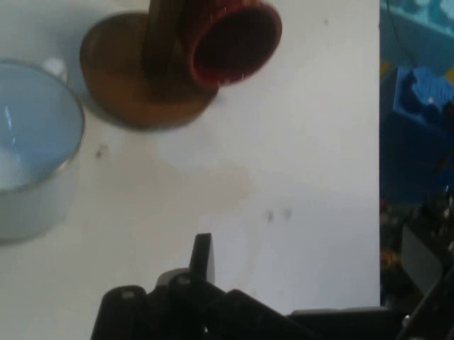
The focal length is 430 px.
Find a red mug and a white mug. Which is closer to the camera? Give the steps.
Red mug: at (229, 37), depth ≈ 44.7 cm
White mug: at (41, 113), depth ≈ 34.4 cm
Compare the depths: 34.4 < 44.7
Closer: white mug
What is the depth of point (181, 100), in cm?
45.4
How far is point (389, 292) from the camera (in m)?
0.68
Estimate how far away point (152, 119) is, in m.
0.44
